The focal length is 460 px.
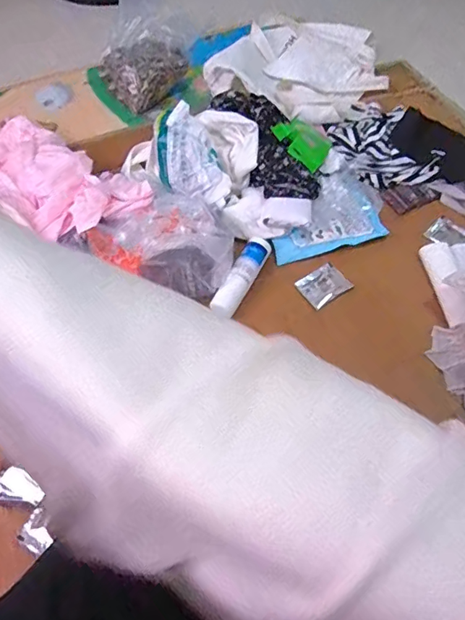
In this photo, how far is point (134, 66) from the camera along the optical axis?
0.924m

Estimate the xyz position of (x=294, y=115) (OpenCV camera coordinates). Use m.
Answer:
(0.120, -0.375, 0.892)

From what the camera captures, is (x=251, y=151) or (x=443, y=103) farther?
(x=443, y=103)

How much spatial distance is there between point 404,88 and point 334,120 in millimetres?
236

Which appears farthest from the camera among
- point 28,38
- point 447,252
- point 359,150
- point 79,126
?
point 28,38

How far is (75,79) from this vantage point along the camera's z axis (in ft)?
3.358

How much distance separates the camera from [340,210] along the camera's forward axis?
0.778 m

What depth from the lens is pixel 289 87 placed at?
929mm

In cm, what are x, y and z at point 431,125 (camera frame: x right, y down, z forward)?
(35.9, -33.4, 83.7)

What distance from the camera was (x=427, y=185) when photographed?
0.832 m

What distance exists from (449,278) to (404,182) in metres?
0.238

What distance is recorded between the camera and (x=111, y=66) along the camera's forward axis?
3.129 feet

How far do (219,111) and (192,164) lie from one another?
0.338ft

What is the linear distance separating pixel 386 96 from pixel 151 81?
491 millimetres

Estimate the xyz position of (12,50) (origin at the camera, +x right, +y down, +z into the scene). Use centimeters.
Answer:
(-67.0, -79.0, 140.9)

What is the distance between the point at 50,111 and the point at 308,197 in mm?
625

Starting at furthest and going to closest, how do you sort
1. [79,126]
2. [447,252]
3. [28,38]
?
[28,38], [79,126], [447,252]

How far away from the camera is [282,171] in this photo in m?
0.770

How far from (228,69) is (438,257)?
0.520m

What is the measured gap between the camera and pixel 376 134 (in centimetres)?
86.3

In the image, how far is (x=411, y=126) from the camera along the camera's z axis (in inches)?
33.41

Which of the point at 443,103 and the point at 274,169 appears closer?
the point at 274,169

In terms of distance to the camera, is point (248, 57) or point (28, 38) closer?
point (248, 57)
